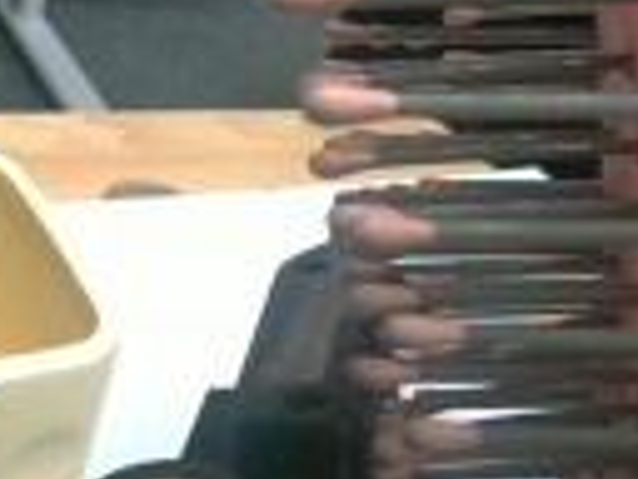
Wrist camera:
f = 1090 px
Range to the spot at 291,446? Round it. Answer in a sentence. Relative to the camera, the spot at 291,446 sits at a depth of 8cm.
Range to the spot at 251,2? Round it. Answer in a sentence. Relative to the camera, the spot at 251,2 sits at a depth of 228cm.
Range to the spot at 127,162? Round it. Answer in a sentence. Relative to the camera, the spot at 127,162 sits at a depth of 53cm.
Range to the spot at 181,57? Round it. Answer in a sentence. Relative to the camera, the spot at 181,57 sits at a depth of 197cm.
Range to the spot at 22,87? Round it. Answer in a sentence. Relative to the camera, the spot at 22,87 sits at a depth of 172cm.
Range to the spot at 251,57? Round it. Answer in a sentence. Relative to the camera, the spot at 251,57 sits at a depth of 206cm.
